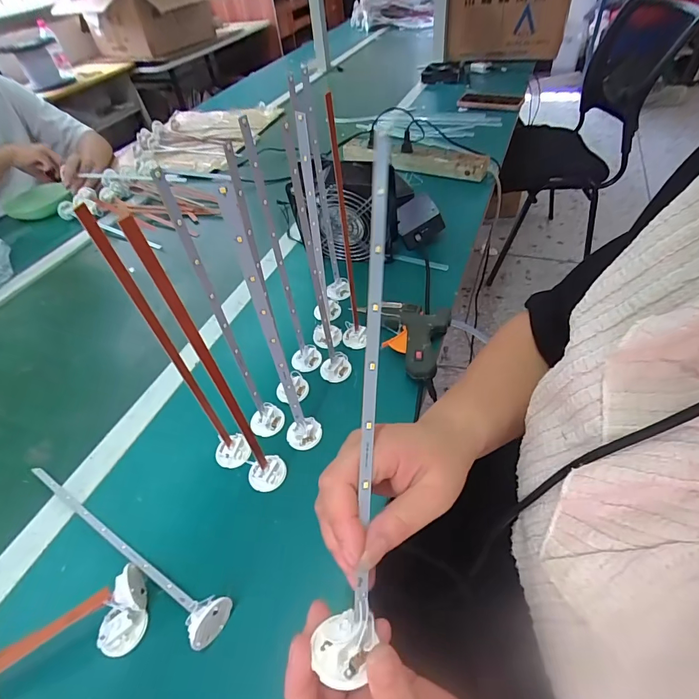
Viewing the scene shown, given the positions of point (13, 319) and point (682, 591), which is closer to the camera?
point (682, 591)

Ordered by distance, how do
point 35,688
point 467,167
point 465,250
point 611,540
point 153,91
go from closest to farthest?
point 611,540
point 35,688
point 467,167
point 465,250
point 153,91

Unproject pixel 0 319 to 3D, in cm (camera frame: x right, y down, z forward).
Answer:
(-56.1, -4.7, 64.1)

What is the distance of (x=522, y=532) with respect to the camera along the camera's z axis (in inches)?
10.93

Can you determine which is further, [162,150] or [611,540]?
[162,150]

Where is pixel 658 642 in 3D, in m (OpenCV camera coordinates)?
(0.140, 0.133, 0.181)

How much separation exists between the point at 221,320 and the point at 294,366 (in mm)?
172

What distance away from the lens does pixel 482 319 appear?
153.9 centimetres

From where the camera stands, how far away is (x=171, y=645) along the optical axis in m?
0.334

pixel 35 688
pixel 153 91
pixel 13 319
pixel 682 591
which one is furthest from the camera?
pixel 153 91

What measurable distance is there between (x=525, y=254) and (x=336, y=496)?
5.870ft

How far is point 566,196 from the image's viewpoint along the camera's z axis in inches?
71.91

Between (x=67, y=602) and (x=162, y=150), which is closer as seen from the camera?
(x=67, y=602)

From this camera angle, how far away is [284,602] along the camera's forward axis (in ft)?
1.190

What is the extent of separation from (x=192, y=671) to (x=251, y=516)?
12.4cm

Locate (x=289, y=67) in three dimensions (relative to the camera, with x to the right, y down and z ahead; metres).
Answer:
(-0.207, -0.967, 1.369)

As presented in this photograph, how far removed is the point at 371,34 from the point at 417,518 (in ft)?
5.826

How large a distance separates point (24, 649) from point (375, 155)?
87.8 cm

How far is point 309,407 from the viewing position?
0.470m

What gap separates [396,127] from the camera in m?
0.965

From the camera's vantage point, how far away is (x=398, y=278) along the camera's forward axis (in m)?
0.652

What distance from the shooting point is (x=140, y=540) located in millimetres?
383

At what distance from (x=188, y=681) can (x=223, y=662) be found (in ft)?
0.091
